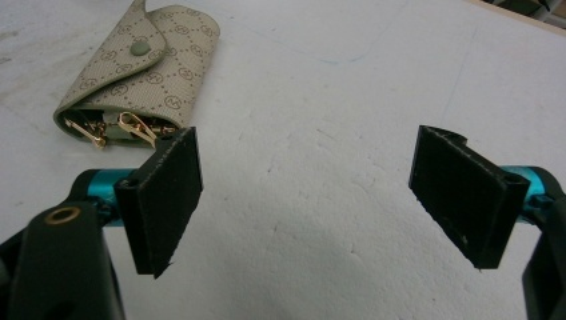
Give a pixel on the key pouch, and its distance along the optical axis in millimetres.
(143, 74), 155 millimeters
What distance is point (541, 260) from the camera at, in millimetres?
64
Depth comparison between point (212, 56) and point (365, 20): which is farther?
point (365, 20)
